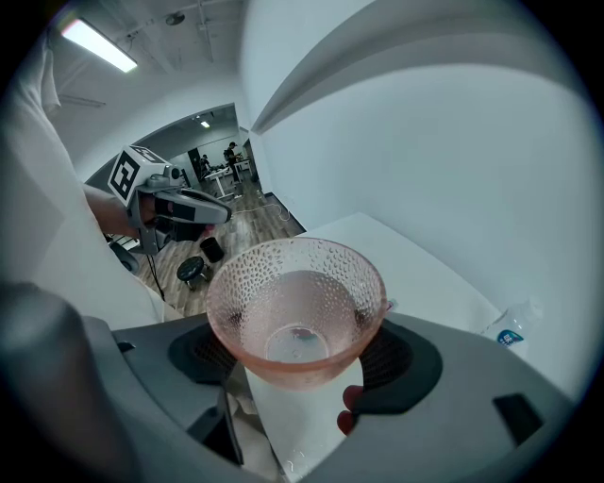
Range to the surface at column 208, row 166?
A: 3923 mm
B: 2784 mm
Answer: A
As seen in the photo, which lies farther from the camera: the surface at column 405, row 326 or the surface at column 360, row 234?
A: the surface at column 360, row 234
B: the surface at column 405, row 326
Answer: A
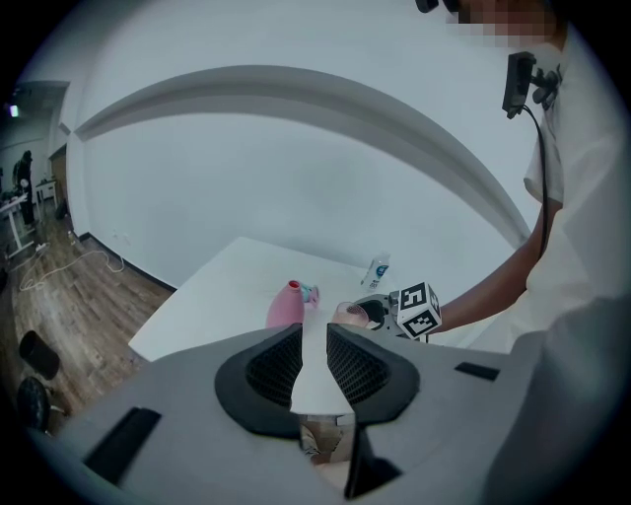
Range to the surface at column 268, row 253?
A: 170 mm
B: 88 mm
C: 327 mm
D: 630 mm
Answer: D
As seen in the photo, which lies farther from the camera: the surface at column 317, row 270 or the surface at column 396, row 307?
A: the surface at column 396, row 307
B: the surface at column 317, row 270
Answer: B
